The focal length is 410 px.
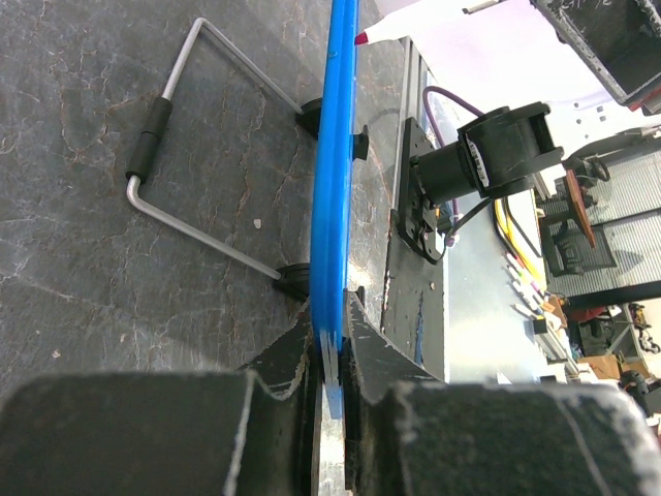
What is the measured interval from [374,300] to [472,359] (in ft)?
0.706

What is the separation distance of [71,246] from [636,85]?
25.0 cm

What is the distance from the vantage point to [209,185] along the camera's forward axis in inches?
9.51

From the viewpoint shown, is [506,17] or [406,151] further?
[506,17]

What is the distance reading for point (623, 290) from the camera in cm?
388.3

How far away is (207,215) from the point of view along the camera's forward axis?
9.22 inches

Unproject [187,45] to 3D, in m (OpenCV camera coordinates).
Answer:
(-0.095, -0.128, 0.254)

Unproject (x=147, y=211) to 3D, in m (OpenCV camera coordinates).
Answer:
(-0.095, -0.019, 0.202)

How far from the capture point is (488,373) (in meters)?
0.526

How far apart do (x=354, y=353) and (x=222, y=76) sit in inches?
9.56

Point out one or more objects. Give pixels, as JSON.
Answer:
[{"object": "bent wire stand", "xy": [165, 155]}, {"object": "blue strip", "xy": [336, 186]}]

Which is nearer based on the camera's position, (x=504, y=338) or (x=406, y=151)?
(x=406, y=151)

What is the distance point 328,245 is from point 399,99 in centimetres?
51.0

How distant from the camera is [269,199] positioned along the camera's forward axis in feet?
0.924

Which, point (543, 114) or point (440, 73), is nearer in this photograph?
point (543, 114)

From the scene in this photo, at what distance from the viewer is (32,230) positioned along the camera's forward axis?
0.162 m

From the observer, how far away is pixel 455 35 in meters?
0.662

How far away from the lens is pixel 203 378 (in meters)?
0.036
